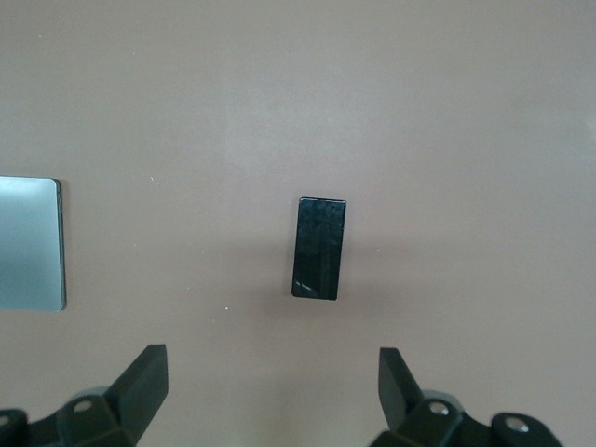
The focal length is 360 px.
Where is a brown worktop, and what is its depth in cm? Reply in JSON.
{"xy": [418, 111], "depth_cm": 53.7}
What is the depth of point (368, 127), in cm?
54.1
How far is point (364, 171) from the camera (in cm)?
54.9
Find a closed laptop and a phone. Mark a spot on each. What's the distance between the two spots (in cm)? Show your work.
Closed laptop: at (30, 242), depth ≈ 56.0 cm
Phone: at (319, 249), depth ≈ 56.0 cm
Difference across the image ≈ 45.4 cm
Depth difference = 56.0 - 56.0 = 0.0 cm
Straight-line distance = sqrt(difference across the image^2 + depth difference^2) = sqrt(45.4^2 + 0.0^2) = 45.4 cm
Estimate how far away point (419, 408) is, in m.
0.106
